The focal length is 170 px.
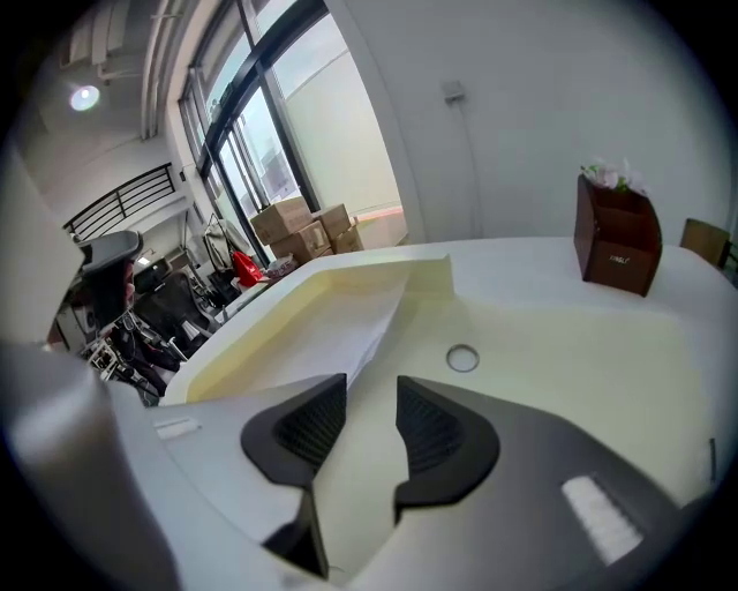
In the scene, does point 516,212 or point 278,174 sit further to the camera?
point 278,174

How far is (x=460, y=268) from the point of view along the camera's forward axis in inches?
10.70

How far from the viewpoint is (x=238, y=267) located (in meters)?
2.194

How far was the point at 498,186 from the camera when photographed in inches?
23.39

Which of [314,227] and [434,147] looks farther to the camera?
[314,227]

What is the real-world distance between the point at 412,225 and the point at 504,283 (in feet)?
2.526

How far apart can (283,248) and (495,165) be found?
3.636 ft

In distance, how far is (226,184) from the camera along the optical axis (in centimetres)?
188.2

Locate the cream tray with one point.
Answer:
(577, 371)

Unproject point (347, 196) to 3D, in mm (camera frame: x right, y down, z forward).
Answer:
(-196, -779, 1326)

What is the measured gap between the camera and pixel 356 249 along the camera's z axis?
4.115ft

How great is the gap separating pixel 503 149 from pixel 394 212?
824 millimetres

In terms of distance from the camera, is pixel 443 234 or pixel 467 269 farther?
pixel 443 234

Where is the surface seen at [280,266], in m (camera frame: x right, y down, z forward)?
(-0.477, -0.134, 0.852)

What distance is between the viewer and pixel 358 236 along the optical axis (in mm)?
1276

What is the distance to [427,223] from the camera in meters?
0.862

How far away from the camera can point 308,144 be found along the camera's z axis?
46.10 inches

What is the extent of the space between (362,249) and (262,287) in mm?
754
